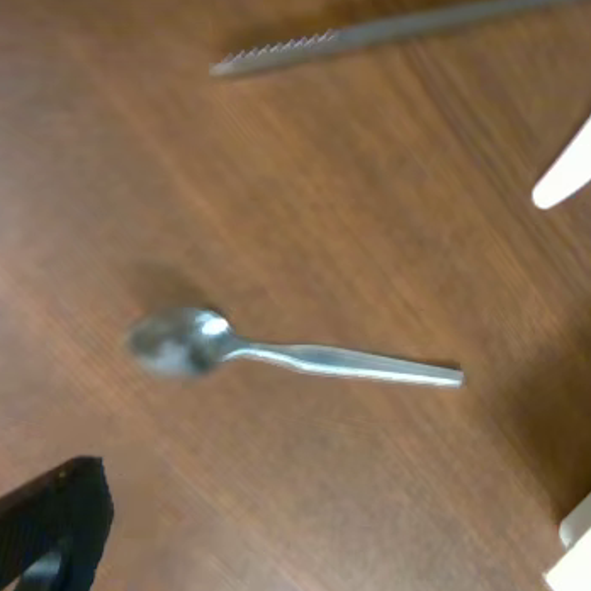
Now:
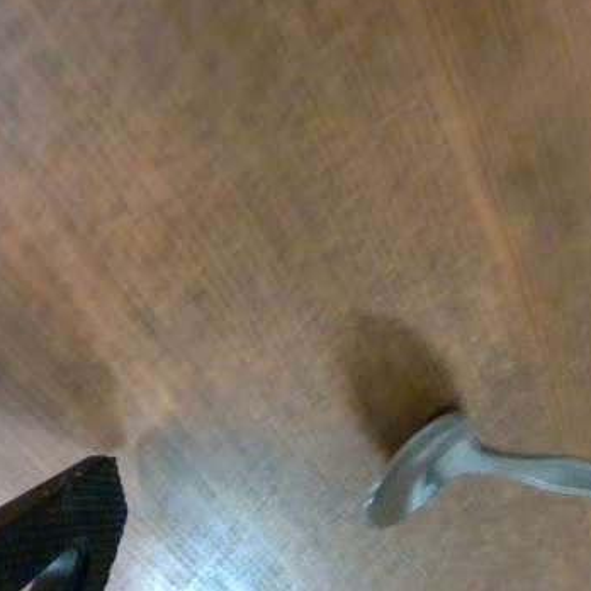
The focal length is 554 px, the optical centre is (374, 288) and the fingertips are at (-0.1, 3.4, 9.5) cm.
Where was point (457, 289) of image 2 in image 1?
[195, 243]
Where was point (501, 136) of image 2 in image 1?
[196, 160]
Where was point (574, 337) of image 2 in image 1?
[288, 263]
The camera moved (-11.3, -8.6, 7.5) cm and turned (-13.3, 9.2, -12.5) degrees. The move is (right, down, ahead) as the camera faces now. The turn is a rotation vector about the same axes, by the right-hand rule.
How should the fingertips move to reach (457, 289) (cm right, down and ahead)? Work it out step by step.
Match in image 1: (195, 243)
Lens distortion: small
With the camera's turn undone = (195, 243) rotated by (13.3, -9.2, 12.5) degrees = (108, 47)
Parallax in x = 108 − 457 = -349 px
Pixels from centre = 108 − 374 = -266 px
Depth = (focal length × move right − pixels from centre × move ahead) / parallax = (554 × (-11.3) − (-266) × 7.5) / (-349) = (-6260.2 − (-1995)) / (-349) = -4265.2 / (-349) = 12.2 cm
Right of the camera = (x − centre x) × depth / focal length = (457 − 374) × 12.2 / 554 = 1.8 cm
Down from the camera = (y − centre y) × depth / focal length = (289 − 288) × 12.2 / 554 = 0.0 cm
From the fingertips = (right, down, depth) − fingertips = (1.8, 0.0, 12.2) − (-0.1, 3.4, 9.5) = (1.9, -3.4, 2.7) cm
Between the fingers? no
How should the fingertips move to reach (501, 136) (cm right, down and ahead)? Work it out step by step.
Match in image 1: (196, 160)
Lens distortion: small
With the camera's turn undone = (196, 160) rotated by (13.3, -9.2, 12.5) degrees = (122, -54)
Parallax in x = 122 − 501 = -379 px
Pixels from centre = 122 − 374 = -252 px
Depth = (focal length × move right − pixels from centre × move ahead) / parallax = (554 × (-11.3) − (-252) × 7.5) / (-379) = (-6260.2 − (-1890)) / (-379) = -4370.2 / (-379) = 11.5 cm
Right of the camera = (x − centre x) × depth / focal length = (501 − 374) × 11.5 / 554 = 2.6 cm
Down from the camera = (y − centre y) × depth / focal length = (136 − 288) × 11.5 / 554 = -3.2 cm
From the fingertips = (right, down, depth) − fingertips = (2.6, -3.2, 11.5) − (-0.1, 3.4, 9.5) = (2.7, -6.6, 2.0) cm
Between the fingers? no
